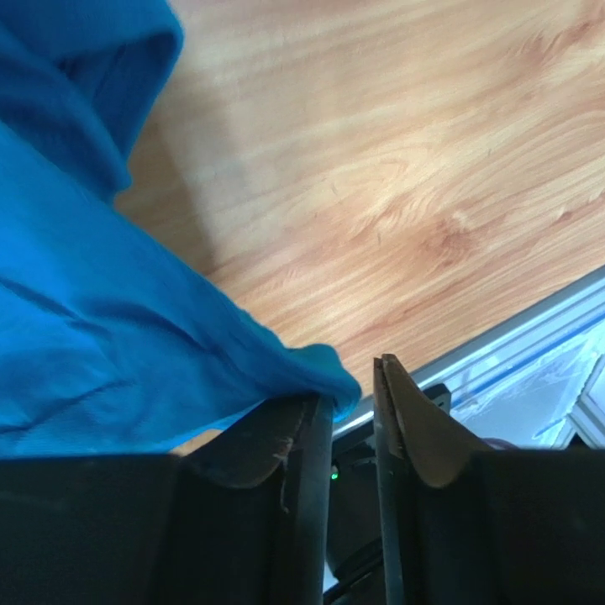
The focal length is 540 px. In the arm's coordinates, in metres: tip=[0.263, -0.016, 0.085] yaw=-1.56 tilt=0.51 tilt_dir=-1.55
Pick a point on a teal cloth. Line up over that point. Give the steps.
Teal cloth: pixel (323, 366)
Where the gripper would land: (251, 209)
Offset right in the image ≈ -0.011 m (measured parallel to the ground, though from here the point appears right of the landing spot)
Offset up in the image ≈ 0.013 m (measured parallel to the ground, though from here the point appears below the landing spot)
Image right, in the arm's axes = (cos(yaw), sin(yaw)) = (cos(-1.56), sin(-1.56)) = (0.011, -1.000)
Image up, in the arm's axes = (-sin(yaw), cos(yaw)) = (1.000, 0.011)
Move = offset right · image right + offset up · image up = -0.011 · (0.011, -1.000) + 0.013 · (1.000, 0.011) = (0.013, 0.011) m
New position = tip + move = (0.263, -0.016) + (0.013, 0.011) = (0.276, -0.005) m
Distance to move = √(0.013² + 0.011²) = 0.017 m
Lined up already (within 0.02 m)? 0.017 < 0.02, so yes
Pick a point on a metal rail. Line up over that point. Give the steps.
Metal rail: pixel (530, 341)
Where the gripper would land: (251, 209)
Offset right in the image ≈ 0.194 m
Offset up in the image ≈ -0.218 m
Image right, in the arm's axes = (cos(yaw), sin(yaw)) = (cos(-1.56), sin(-1.56)) = (0.011, -1.000)
Image up, in the arm's axes = (-sin(yaw), cos(yaw)) = (1.000, 0.011)
Move = offset right · image right + offset up · image up = 0.194 · (0.011, -1.000) + (-0.218) · (1.000, 0.011) = (-0.216, -0.196) m
New position = tip + move = (0.263, -0.016) + (-0.216, -0.196) = (0.047, -0.212) m
Distance to move = √((-0.216)² + (-0.196)²) = 0.292 m
Lined up already (within 0.02 m)? 0.292 ≥ 0.02, so no
